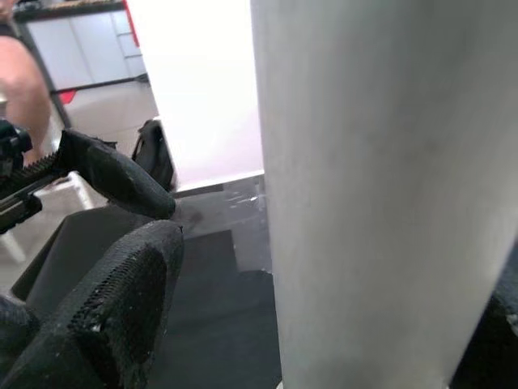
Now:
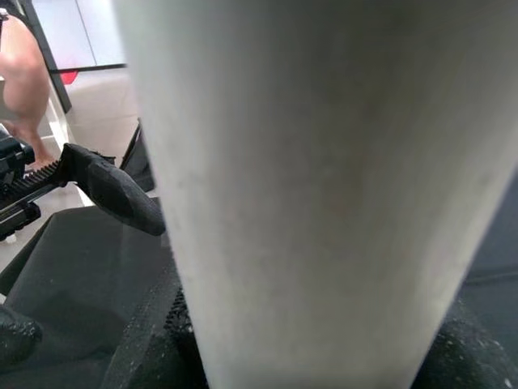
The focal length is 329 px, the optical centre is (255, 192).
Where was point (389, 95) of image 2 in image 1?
out of view
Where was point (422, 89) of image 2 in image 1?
out of view
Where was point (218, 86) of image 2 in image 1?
out of view
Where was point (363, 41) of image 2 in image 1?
out of view
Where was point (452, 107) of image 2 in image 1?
out of view
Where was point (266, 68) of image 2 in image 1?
out of view
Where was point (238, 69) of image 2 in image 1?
out of view
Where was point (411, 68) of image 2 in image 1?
out of view
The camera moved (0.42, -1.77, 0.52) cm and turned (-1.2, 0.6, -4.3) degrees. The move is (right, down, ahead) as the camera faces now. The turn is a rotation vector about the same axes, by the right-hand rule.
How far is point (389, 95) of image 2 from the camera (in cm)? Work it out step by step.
In image 1: out of view, so can't triangulate
Depth by eye: about 4.0 cm
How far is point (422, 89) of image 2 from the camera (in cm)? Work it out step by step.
In image 1: out of view, so can't triangulate
Depth by eye: about 4.0 cm
